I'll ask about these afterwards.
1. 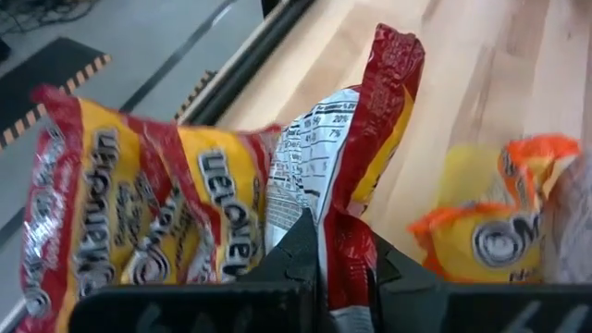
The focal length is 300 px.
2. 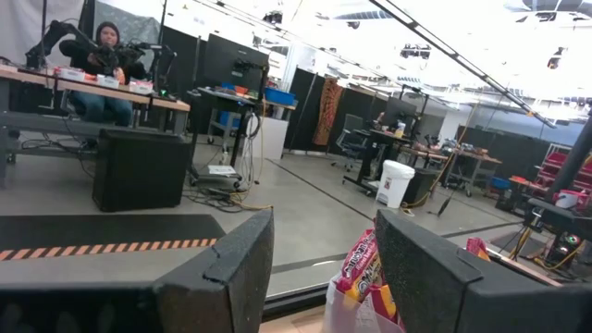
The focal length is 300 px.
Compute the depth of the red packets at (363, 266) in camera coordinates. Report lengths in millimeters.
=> 361 mm.
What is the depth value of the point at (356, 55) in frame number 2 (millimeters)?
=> 5732 mm.
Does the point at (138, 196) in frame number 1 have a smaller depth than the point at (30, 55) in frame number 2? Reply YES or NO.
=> YES.
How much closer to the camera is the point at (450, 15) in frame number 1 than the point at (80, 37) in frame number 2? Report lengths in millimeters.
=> 1893 mm.
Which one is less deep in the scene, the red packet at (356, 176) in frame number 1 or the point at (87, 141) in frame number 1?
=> The red packet at (356, 176) in frame number 1.
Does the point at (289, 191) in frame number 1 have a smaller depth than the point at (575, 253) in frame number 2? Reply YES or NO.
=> YES.
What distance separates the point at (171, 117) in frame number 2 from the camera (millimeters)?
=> 2688 mm.
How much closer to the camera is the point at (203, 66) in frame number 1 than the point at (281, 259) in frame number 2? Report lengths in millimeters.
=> 550 mm.
